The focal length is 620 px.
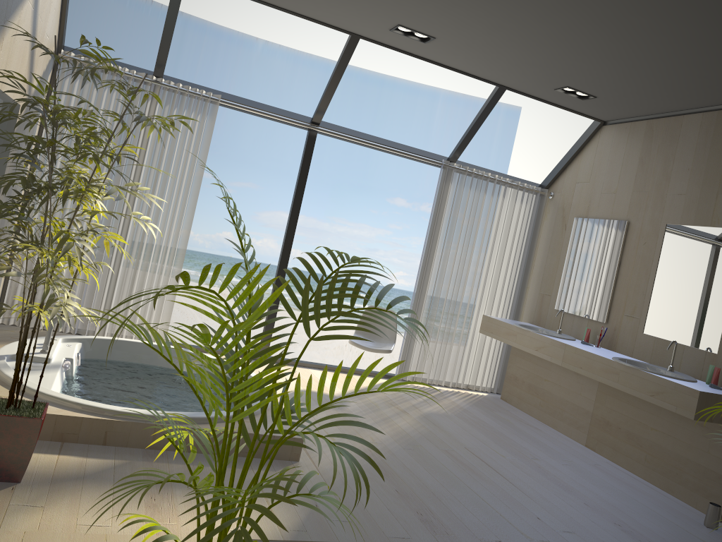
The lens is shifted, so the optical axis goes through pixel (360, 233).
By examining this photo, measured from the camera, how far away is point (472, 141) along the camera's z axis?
641 inches

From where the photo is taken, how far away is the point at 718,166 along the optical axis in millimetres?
4512

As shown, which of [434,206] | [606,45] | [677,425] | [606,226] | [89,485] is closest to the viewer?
[89,485]

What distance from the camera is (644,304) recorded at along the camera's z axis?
16.0 feet

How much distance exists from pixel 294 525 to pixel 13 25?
9.09 ft

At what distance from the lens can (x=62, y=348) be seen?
3.95 metres

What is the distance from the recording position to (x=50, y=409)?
2.90 m

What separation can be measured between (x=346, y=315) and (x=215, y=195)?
46.1 feet

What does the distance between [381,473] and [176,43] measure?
14.7m

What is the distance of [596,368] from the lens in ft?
14.7

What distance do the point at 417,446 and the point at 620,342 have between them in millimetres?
2053

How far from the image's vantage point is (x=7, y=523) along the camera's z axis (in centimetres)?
213

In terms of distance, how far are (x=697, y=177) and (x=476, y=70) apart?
6.09ft

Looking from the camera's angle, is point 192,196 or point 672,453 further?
point 192,196

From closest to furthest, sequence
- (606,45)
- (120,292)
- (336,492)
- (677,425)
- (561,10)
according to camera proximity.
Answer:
1. (336,492)
2. (561,10)
3. (606,45)
4. (677,425)
5. (120,292)

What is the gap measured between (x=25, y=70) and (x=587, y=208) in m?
4.58

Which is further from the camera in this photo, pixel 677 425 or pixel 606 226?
pixel 606 226

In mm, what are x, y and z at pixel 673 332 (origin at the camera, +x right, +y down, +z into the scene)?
(2292, 727, 4575)

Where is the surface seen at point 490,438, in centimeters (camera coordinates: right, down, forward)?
(95, 150, 456)

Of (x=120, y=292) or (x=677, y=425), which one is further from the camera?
(x=120, y=292)

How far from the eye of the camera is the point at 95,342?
4.29 meters

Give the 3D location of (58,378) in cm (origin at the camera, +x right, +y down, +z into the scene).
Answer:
(-167, 80, 346)

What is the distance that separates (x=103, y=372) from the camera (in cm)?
402
